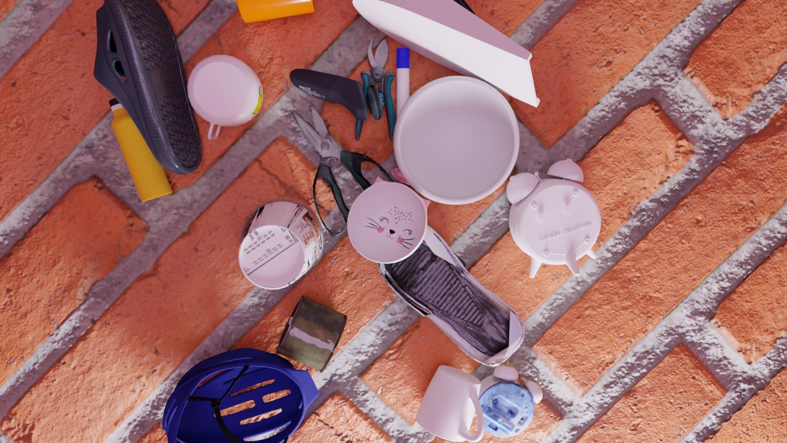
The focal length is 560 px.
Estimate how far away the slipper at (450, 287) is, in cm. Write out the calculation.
Opposite edges: (408, 256), (507, 359)
Actual span across the line of sight: about 21.1 cm
Span in pixels = sqrt((507 - 408)^2 + (359 - 256)^2) = 143 px
Depth = focal length * actual span / span in pixels = 560 * 21.1 / 143 = 82.6 cm
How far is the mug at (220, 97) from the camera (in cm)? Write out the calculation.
Opposite edges: (208, 57), (242, 124)
Actual span across the line of sight: about 10.4 cm
Span in pixels = sqrt((242 - 208)^2 + (124 - 57)^2) = 75 px
Depth = focal length * actual span / span in pixels = 560 * 10.4 / 75 = 77.7 cm
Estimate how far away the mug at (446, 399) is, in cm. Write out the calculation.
Opposite edges: (449, 366), (449, 441)
Actual span across the line of sight: about 11.2 cm
Span in pixels = 441 - 366 = 75 px
Depth = focal length * actual span / span in pixels = 560 * 11.2 / 75 = 83.6 cm
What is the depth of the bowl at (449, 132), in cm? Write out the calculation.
Opposite edges: (458, 75), (458, 204)
Actual span across the line of sight: about 18.5 cm
Span in pixels = 204 - 75 = 129 px
Depth = focal length * actual span / span in pixels = 560 * 18.5 / 129 = 80.3 cm
